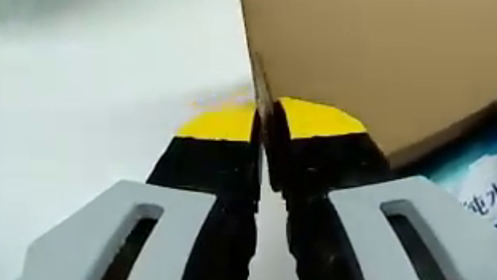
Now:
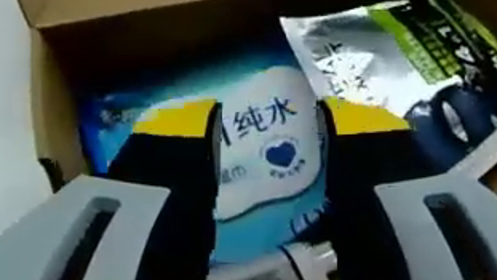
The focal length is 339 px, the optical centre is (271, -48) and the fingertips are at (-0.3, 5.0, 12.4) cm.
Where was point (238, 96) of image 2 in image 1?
[464, 188]
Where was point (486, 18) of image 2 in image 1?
out of view
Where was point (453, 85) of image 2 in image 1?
out of view
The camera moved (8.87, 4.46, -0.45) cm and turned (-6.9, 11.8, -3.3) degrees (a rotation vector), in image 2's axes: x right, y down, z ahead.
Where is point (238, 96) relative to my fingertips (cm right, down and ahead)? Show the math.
In image 1: (464, 188)
Lens distortion: too large to triangulate
Estimated depth ~ 17.2 cm
Right of the camera ~ -1.8 cm
Down from the camera ~ 7.9 cm
From the fingertips = (right, down, depth) - fingertips = (-1.8, 7.9, 17.2) - (-0.3, 5.0, 12.4) = (-1.5, 2.9, 4.8) cm
Between the fingers? no
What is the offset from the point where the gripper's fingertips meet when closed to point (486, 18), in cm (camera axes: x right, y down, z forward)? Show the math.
In image 1: out of view, so can't triangulate
Estimated depth ~ 21.7 cm
Right of the camera ~ 16.4 cm
Down from the camera ~ 5.0 cm
From the fingertips = (right, down, depth) - fingertips = (16.4, 5.0, 21.7) - (-0.3, 5.0, 12.4) = (16.7, 0.0, 9.3) cm
Between the fingers? no
